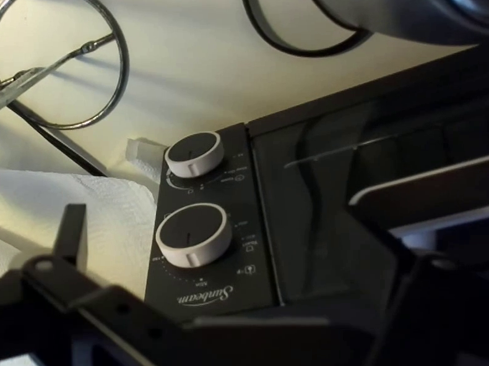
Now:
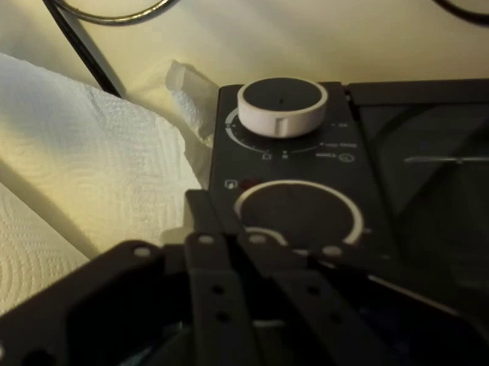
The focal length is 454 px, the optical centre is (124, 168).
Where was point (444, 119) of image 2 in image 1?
[308, 131]
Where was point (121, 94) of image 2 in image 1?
[103, 171]
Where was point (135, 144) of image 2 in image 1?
[122, 205]
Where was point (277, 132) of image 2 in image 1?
[193, 173]
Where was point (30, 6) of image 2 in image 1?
[24, 130]
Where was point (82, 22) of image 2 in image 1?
[61, 131]
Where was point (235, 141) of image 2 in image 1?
[172, 186]
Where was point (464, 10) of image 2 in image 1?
[308, 51]
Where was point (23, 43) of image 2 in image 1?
[27, 156]
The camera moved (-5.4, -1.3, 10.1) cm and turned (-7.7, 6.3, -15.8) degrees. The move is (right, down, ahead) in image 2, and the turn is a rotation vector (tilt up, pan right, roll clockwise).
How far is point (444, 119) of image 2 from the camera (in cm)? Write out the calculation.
Match in image 1: (308, 131)
Lens distortion: small
Without the rotation = (308, 131) rotated by (7.7, -6.3, 15.8) degrees = (266, 116)
Shift in x = 266 - 444 = -178 px
Pixels from centre = 266 - 124 = 142 px
Depth = (focal length * move right - pixels from centre * move ahead) / shift = (454 * (-5.4) - 142 * 10.1) / (-178) = (-2451.6 - 1434.2) / (-178) = -3885.8 / (-178) = 21.8 cm
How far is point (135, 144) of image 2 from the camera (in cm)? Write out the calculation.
Match in image 1: (122, 205)
Lens distortion: small
Without the rotation = (122, 205) rotated by (7.7, -6.3, 15.8) degrees = (71, 136)
Shift in x = 71 - 135 = -64 px
Pixels from centre = 71 - 124 = -53 px
Depth = (focal length * move right - pixels from centre * move ahead) / shift = (454 * (-5.4) - (-53) * 10.1) / (-64) = (-2451.6 - (-535.3)) / (-64) = -1916.3 / (-64) = 29.9 cm
